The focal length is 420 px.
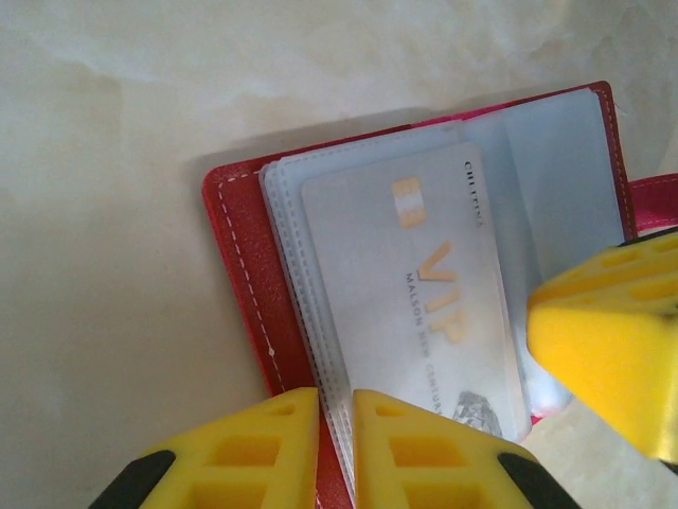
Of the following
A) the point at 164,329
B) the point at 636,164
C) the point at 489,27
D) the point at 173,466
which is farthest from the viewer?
the point at 636,164

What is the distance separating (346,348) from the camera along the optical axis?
0.306 ft

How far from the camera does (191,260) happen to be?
0.287ft

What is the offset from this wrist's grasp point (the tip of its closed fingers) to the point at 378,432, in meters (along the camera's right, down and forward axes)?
(0.007, -0.005, -0.023)

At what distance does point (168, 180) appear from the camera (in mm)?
86

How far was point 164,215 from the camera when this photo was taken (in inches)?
3.35

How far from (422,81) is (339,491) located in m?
0.112

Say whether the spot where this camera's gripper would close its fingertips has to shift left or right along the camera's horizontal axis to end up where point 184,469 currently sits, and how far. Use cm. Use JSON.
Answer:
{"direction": "left", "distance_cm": 2.2}

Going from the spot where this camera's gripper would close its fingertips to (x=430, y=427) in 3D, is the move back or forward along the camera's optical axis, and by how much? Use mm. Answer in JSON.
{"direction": "back", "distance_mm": 21}

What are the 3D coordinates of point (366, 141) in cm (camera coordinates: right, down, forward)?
(0.8, -2.7, 9.6)

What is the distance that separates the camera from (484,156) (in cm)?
11.3

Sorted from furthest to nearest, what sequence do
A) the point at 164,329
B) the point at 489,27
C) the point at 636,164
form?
the point at 636,164, the point at 489,27, the point at 164,329

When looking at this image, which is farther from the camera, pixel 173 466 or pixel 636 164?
pixel 636 164

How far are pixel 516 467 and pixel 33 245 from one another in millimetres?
88

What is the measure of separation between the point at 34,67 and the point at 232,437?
75mm

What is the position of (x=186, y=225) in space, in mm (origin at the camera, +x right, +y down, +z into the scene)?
(-30, -7, 87)

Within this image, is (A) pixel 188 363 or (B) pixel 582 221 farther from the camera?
(B) pixel 582 221

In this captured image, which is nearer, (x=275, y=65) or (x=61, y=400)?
(x=61, y=400)

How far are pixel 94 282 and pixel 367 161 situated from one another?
0.062 meters

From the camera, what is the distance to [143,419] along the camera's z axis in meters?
0.082

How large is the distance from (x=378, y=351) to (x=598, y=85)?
0.135 m

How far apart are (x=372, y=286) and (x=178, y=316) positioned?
4.2 centimetres

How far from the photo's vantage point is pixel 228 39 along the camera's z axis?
92mm

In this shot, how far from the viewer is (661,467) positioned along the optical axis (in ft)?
0.603

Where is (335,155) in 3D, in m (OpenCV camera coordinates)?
(0.001, -0.023, 0.092)

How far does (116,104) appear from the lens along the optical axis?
0.081 metres

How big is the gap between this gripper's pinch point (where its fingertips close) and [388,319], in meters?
0.024
